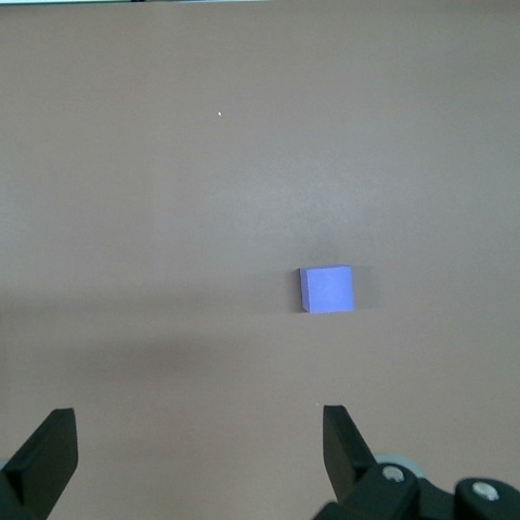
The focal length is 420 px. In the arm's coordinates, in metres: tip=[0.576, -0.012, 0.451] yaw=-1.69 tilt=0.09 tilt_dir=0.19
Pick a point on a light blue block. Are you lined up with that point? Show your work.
Light blue block: pixel (327, 284)
Spot straight below the gripper: (226, 292)
Error right in the picture ≈ 0.136 m
Error up in the picture ≈ 0.015 m
Picture right, in the arm's axes = (cos(yaw), sin(yaw)) = (cos(-1.69), sin(-1.69)) = (-0.119, -0.993)
Picture up, in the arm's axes = (-sin(yaw), cos(yaw)) = (0.993, -0.119)
Move = error right · picture right + error up · picture up = 0.136 · (-0.119, -0.993) + 0.015 · (0.993, -0.119) = (-0.001, -0.137) m
Target = tip + move = (0.576, -0.012) + (-0.001, -0.137) = (0.575, -0.149) m
Length of the move = √((-0.001)² + (-0.137)²) = 0.137 m
Lined up (within 0.02 m)? 0.137 ≥ 0.02, so no
